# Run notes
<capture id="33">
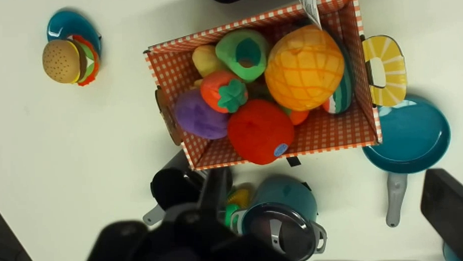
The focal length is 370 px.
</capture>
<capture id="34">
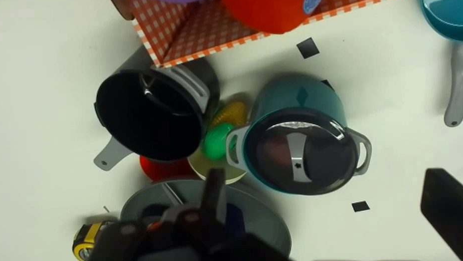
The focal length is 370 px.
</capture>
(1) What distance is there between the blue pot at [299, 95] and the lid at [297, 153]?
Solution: about 5.7 cm
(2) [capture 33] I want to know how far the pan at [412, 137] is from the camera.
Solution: about 50.5 cm
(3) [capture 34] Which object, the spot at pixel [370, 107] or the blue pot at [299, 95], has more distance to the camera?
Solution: the spot at pixel [370, 107]
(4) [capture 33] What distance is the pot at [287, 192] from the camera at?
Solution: about 54.6 cm
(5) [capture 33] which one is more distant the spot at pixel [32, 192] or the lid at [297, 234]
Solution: the spot at pixel [32, 192]
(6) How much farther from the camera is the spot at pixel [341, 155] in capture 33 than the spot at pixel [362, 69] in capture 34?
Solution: 16.0 cm
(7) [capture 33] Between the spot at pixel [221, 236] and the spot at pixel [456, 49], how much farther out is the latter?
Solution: about 35.1 cm
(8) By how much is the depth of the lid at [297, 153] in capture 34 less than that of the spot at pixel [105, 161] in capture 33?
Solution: 35.2 cm
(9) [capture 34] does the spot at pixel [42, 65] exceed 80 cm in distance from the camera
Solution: no
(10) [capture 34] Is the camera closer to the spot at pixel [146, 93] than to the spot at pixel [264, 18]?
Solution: no
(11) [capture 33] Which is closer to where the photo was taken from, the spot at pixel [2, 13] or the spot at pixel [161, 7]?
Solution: the spot at pixel [161, 7]
